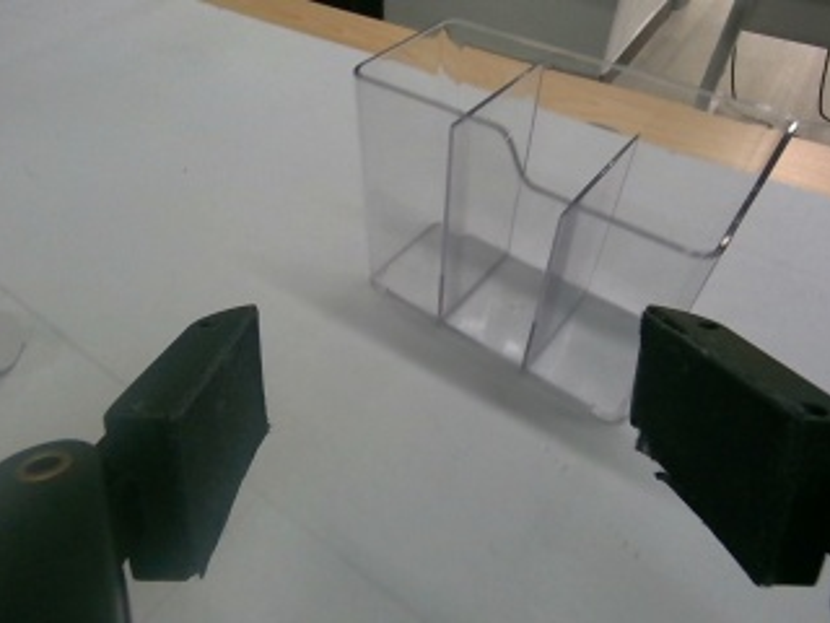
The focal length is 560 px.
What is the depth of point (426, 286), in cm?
23.9
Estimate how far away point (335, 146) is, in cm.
34.7
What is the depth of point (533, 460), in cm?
20.5
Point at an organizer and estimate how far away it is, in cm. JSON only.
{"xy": [538, 219], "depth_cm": 17.9}
